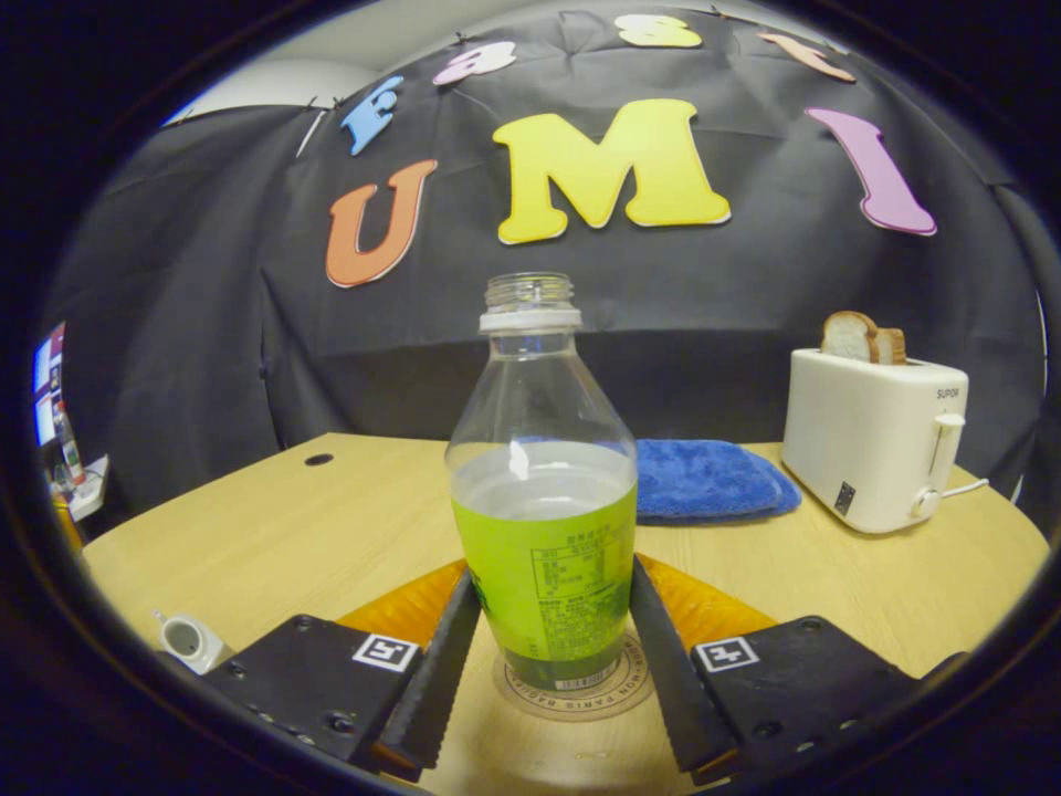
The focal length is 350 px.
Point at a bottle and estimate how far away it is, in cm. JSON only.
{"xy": [539, 457], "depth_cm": 9.2}
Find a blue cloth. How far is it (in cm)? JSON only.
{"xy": [706, 482], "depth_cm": 32.2}
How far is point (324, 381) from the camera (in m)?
0.710
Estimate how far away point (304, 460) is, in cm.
53.9
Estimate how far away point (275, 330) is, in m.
0.728
